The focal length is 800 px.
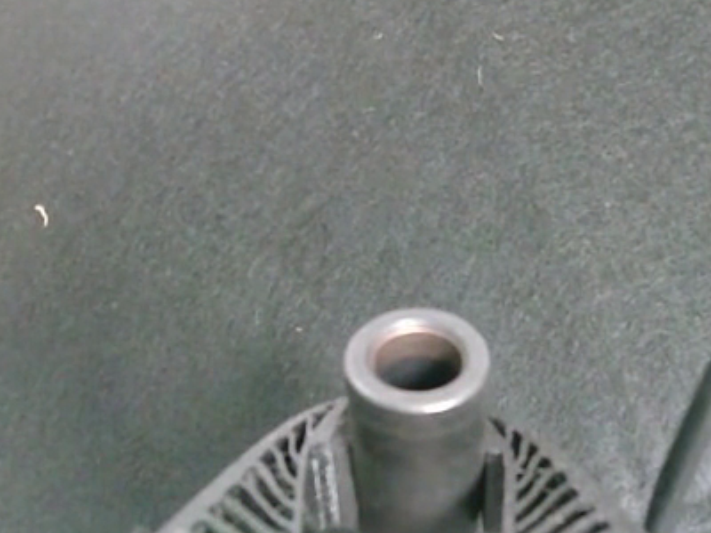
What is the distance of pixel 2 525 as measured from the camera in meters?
0.192

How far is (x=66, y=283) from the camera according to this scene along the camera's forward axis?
0.211m

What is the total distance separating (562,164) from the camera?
0.185 meters

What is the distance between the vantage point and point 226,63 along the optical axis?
0.222 metres

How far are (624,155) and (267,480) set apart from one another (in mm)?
118

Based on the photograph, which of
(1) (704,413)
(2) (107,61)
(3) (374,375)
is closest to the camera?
(3) (374,375)

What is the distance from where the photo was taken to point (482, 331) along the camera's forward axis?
17.7cm

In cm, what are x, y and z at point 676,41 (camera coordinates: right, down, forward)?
(7.6, -5.3, 18.8)

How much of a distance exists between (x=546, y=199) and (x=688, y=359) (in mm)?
48

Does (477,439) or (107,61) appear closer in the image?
(477,439)

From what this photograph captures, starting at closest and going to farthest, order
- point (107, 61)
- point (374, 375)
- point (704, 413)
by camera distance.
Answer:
point (374, 375), point (704, 413), point (107, 61)

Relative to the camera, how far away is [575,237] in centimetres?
17.8

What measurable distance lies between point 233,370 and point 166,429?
20 millimetres

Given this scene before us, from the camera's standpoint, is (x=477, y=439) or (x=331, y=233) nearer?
(x=477, y=439)

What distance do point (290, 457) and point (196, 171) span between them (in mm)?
116

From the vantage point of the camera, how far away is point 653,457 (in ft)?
0.519

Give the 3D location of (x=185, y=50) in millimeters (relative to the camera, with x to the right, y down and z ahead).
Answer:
(-45, -58, 227)

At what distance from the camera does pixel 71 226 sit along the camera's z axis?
0.711 ft

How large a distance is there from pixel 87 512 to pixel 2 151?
103 mm

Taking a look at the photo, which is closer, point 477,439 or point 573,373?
point 477,439

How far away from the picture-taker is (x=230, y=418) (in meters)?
0.186

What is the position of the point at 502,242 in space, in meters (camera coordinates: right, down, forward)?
(0.033, -0.006, 0.183)
